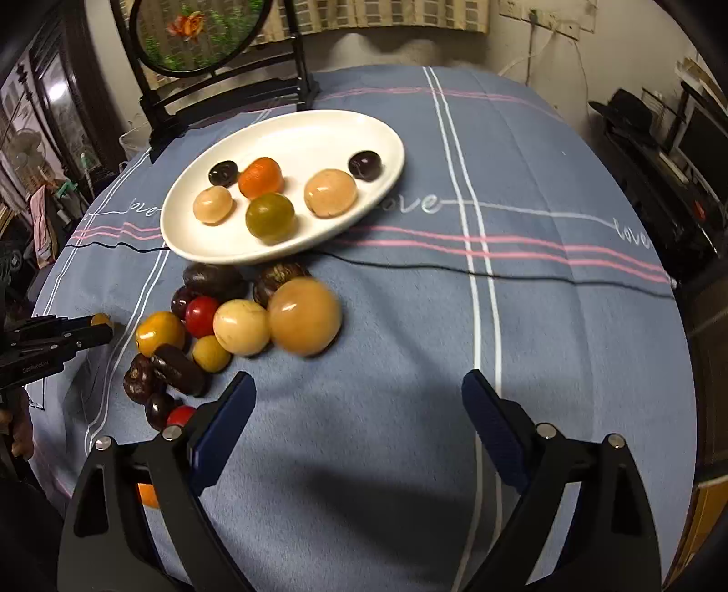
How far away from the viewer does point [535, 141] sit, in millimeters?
around 262 mm

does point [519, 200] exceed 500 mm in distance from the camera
no

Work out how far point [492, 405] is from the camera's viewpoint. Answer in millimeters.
around 83 mm

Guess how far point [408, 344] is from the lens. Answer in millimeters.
around 167 mm

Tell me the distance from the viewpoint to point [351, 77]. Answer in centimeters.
around 44.2 cm

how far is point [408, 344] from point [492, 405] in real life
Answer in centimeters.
around 8.6 cm

